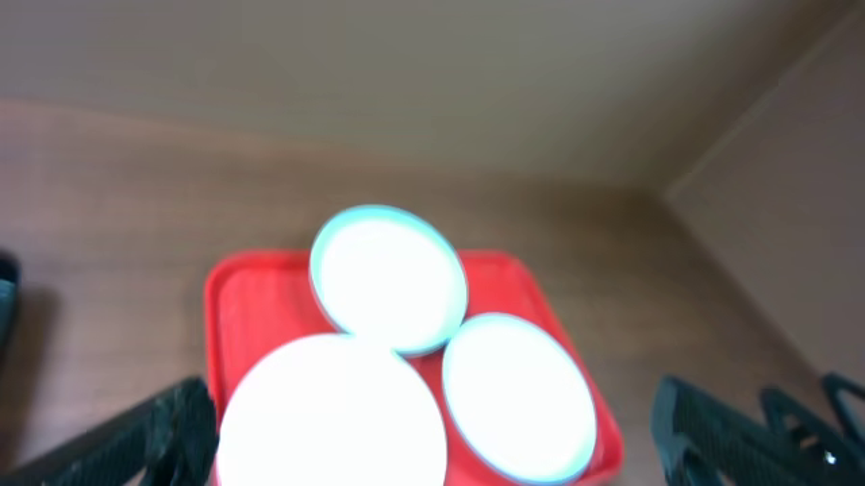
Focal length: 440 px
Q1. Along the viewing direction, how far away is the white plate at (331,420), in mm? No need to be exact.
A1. I'd estimate 384 millimeters.

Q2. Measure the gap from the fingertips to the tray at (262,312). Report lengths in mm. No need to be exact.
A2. About 370 millimeters straight-line.

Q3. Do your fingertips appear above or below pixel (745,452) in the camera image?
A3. In the camera image, the fingertips are above pixel (745,452).

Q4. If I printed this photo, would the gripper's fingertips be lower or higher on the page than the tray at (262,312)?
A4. In the photo, the gripper's fingertips appear lower than the tray at (262,312).

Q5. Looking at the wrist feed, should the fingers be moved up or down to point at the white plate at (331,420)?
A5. Head down to aim at the white plate at (331,420).

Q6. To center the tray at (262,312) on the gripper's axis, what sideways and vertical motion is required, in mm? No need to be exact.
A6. The sideways and vertical offset from the gripper's axis to the tray at (262,312) is 166 millimeters to the left and 174 millimeters down.

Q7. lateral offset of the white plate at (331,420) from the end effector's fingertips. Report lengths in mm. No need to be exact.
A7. 89 millimeters to the left or so.

